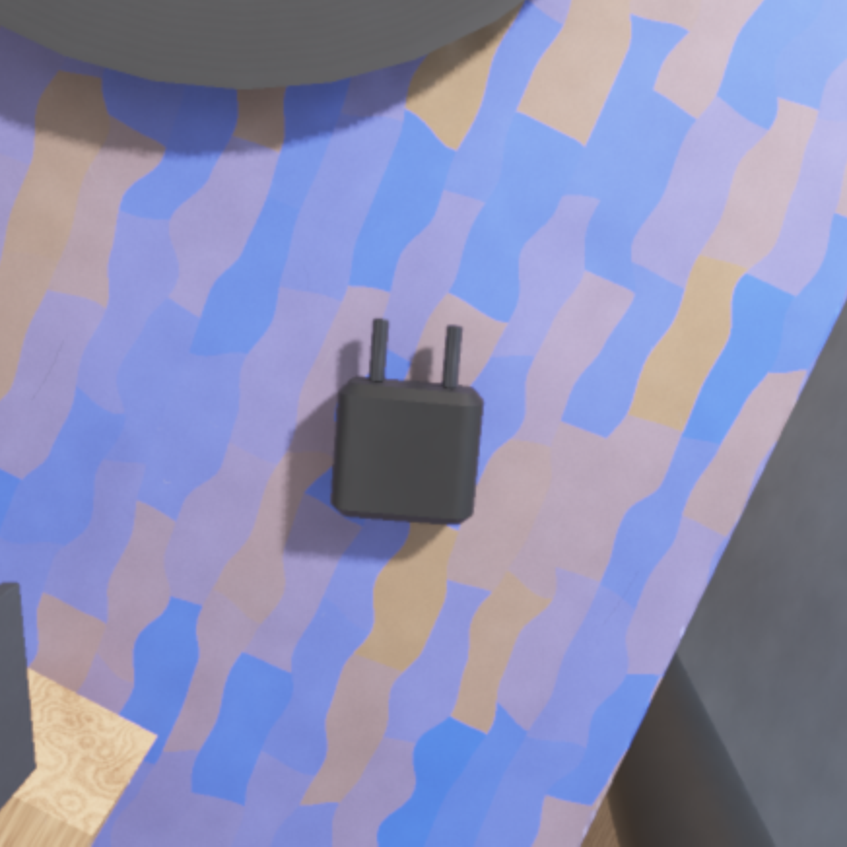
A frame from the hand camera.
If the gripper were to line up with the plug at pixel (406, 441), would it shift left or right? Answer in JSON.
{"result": "left"}
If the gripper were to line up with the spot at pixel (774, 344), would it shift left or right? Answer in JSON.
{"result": "right"}
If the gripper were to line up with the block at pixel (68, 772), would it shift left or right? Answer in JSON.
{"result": "left"}
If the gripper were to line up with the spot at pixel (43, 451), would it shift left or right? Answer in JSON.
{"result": "left"}
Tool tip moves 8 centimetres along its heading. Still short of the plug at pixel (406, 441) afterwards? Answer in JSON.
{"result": true}
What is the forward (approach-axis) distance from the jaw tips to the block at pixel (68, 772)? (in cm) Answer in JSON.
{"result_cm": 10.2}
